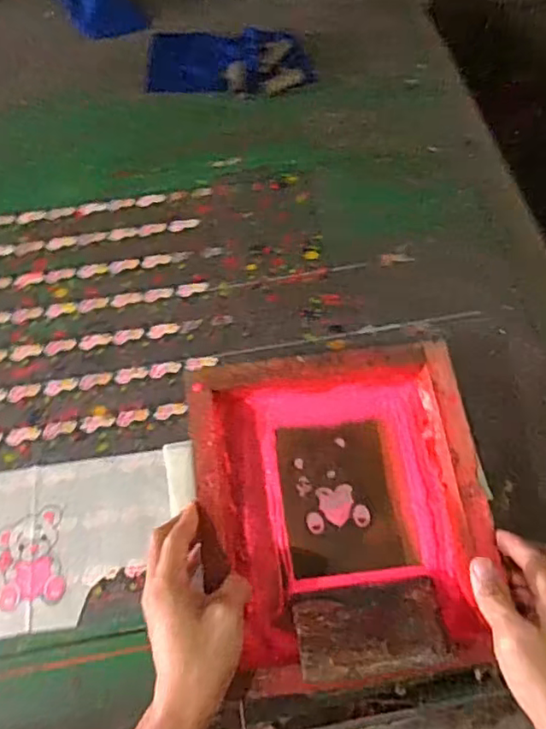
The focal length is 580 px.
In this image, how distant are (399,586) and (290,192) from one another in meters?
0.499

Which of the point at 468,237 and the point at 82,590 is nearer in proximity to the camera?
the point at 82,590

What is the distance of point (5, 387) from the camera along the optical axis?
2.078 ft

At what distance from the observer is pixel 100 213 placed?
29.13 inches

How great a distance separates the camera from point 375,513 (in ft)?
1.718

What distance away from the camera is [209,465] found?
1.600 feet

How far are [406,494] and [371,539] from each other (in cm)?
5.1

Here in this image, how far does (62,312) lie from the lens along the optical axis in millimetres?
680

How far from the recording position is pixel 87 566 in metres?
0.545

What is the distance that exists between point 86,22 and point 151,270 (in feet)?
1.594

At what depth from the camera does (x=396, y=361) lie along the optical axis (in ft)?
1.749

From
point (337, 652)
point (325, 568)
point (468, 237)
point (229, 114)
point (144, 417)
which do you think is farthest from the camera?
point (229, 114)

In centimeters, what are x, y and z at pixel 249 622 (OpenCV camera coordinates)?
(-1.9, 21.6, 48.8)

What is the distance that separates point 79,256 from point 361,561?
0.483 m

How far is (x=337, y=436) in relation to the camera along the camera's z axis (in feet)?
1.771

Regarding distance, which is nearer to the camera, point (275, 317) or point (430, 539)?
point (430, 539)

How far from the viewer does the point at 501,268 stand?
0.714 meters

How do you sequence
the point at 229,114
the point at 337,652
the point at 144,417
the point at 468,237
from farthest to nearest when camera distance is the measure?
1. the point at 229,114
2. the point at 468,237
3. the point at 144,417
4. the point at 337,652

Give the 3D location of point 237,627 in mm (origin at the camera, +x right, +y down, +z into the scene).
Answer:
(-26, 188, 418)

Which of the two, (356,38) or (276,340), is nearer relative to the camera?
(276,340)

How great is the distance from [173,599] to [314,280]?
400mm

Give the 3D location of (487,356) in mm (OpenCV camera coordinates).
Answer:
(235, -9, 632)

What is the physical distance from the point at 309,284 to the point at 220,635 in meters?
0.404
